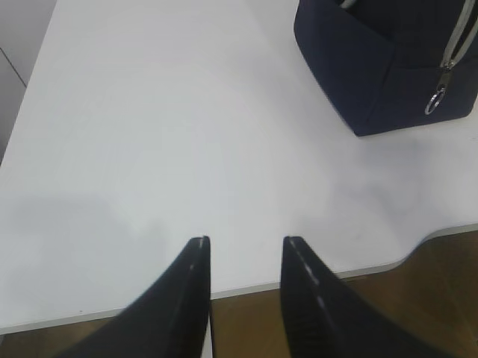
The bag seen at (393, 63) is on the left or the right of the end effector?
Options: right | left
right
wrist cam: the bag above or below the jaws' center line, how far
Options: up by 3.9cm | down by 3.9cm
up by 3.9cm
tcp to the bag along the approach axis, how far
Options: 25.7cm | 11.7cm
25.7cm
